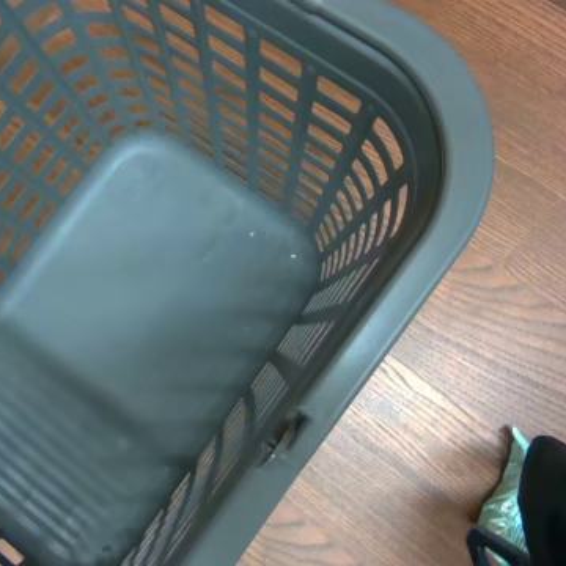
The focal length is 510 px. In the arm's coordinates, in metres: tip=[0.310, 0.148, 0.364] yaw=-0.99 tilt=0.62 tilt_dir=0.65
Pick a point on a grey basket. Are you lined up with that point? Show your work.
Grey basket: pixel (257, 134)
Going straight down, the gripper lands at: (259, 388)
Gap right in the picture ≈ -0.002 m
Gap up in the picture ≈ 0.177 m
Picture right, in the arm's axes = (cos(yaw), sin(yaw)) = (cos(-0.99), sin(-0.99)) = (0.549, -0.836)
Picture up, in the arm's axes = (-sin(yaw), cos(yaw)) = (0.836, 0.549)
Move = gap right × picture right + gap up × picture up = -0.002 × (0.549, -0.836) + 0.177 × (0.836, 0.549) = (0.147, 0.099) m
Target = tip + move = (0.310, 0.148) + (0.147, 0.099) = (0.457, 0.247) m
Length of the move = √(0.147² + 0.099²) = 0.177 m
Lined up (within 0.02 m)? 0.177 ≥ 0.02, so no
